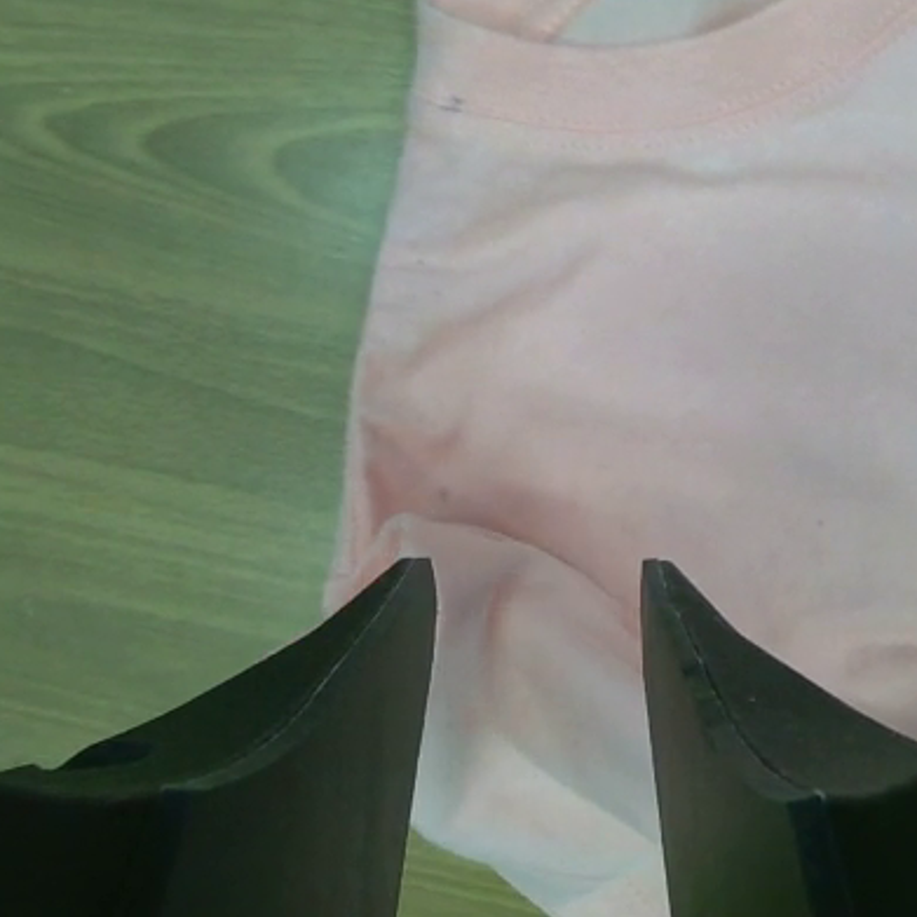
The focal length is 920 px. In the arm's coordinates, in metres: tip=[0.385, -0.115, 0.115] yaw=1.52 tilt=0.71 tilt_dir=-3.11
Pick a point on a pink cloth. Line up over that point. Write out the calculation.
Pink cloth: pixel (852, 247)
Where the gripper would land: (576, 476)
Gap right in the picture ≈ 0.070 m
Gap up in the picture ≈ 0.060 m
Picture right, in the arm's axes = (cos(yaw), sin(yaw)) = (cos(1.52), sin(1.52)) = (0.051, 0.999)
Picture up, in the arm's axes = (-sin(yaw), cos(yaw)) = (-0.999, 0.051)
Move = gap right × picture right + gap up × picture up = 0.070 × (0.051, 0.999) + 0.060 × (-0.999, 0.051) = (-0.056, 0.073) m
New position = tip + move = (0.385, -0.115) + (-0.056, 0.073) = (0.329, -0.042) m
Distance to move = √((-0.056)² + 0.073²) = 0.092 m
Lined up before the move (within 0.02 m)? 0.092 ≥ 0.02, so no
